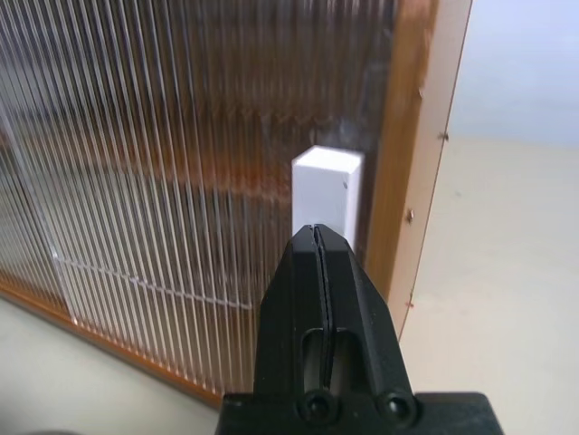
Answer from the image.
Operator: depth of pixel [333, 218]
Give it in millimeters. No need to be exact. Tell me briefly.
Robot: I'd estimate 106 mm.
Operator: What is the range offset of pixel [121, 217] behind pixel [143, 25]? Give it in millimeters. No need to be exact. Tell me briefly.
Robot: That's about 45 mm.
Operator: Checking: how far is pixel [180, 107] from my camera right now? Give it in millimeters. No need to be exact. Tell me briefly.
Robot: The camera is 138 mm from pixel [180, 107].
Operator: Is pixel [190, 141] or is pixel [330, 250] the farther one from the camera? Tell me briefly.
Robot: Pixel [190, 141] sits farther back.
